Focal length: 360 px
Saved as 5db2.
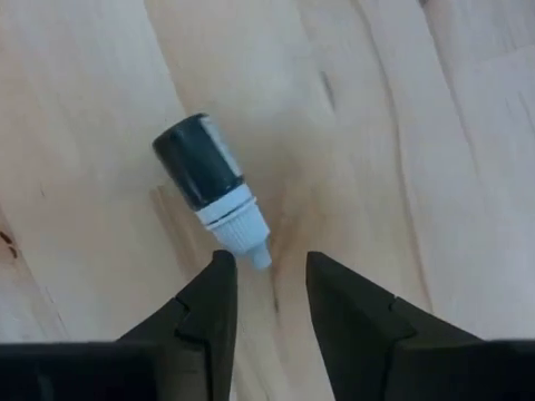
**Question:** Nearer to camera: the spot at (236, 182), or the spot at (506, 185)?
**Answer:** the spot at (236, 182)

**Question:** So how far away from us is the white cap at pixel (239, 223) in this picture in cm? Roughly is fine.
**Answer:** 10 cm

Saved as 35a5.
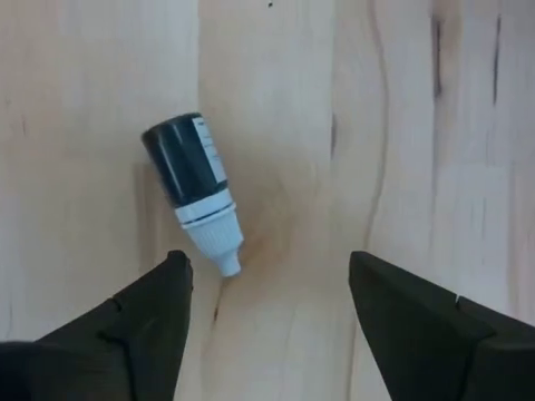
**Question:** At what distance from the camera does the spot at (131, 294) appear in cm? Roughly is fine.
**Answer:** 7 cm

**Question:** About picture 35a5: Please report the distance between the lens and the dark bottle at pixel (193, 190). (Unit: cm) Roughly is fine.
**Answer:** 10 cm

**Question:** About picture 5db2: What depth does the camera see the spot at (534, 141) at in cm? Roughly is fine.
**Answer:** 12 cm

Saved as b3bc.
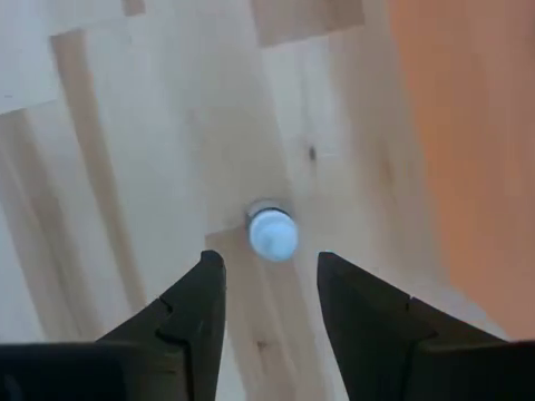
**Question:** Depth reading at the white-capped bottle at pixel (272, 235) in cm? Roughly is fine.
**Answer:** 13 cm

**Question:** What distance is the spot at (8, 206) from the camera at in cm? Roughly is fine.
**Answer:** 16 cm

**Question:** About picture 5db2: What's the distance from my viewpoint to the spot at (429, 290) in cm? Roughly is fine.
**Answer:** 12 cm

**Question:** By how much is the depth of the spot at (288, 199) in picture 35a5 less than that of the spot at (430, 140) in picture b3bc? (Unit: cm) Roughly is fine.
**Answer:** 4 cm

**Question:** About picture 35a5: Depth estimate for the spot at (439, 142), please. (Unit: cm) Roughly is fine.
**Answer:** 13 cm

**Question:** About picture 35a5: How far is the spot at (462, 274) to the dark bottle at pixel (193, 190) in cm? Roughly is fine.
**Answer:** 10 cm

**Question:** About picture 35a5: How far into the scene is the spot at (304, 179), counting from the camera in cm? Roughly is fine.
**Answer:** 12 cm

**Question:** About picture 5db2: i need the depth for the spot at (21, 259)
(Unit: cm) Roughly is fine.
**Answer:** 12 cm

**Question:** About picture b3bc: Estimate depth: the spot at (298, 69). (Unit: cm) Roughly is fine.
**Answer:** 16 cm

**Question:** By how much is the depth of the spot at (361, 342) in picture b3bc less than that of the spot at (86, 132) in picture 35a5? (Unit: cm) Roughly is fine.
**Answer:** 3 cm

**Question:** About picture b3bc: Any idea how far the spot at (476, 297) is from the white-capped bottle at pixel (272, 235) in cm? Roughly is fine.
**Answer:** 11 cm

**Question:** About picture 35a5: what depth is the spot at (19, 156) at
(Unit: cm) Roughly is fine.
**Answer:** 11 cm

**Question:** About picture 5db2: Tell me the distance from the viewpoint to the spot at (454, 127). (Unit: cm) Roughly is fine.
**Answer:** 12 cm

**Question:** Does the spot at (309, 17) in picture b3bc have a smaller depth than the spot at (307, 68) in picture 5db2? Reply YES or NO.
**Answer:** NO

